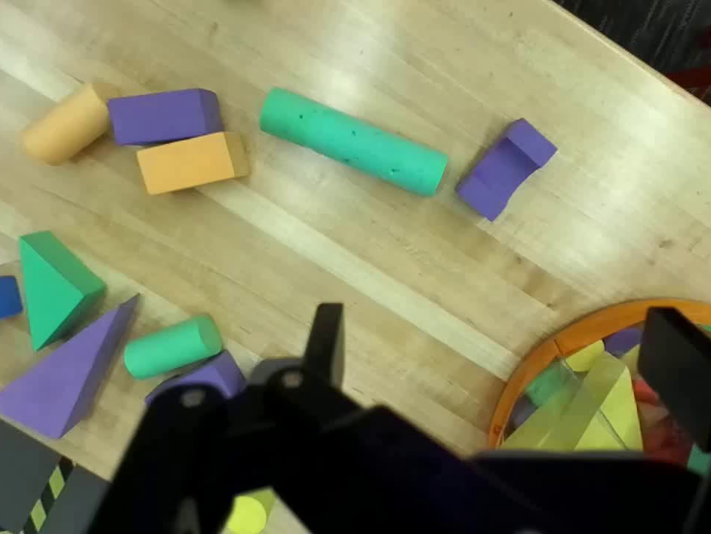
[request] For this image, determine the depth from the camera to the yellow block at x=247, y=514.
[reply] 45.3 cm from the camera.
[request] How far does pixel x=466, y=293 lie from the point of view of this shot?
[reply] It's roughly 48.2 cm from the lens.
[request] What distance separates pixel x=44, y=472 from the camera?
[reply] 172.7 cm or so.
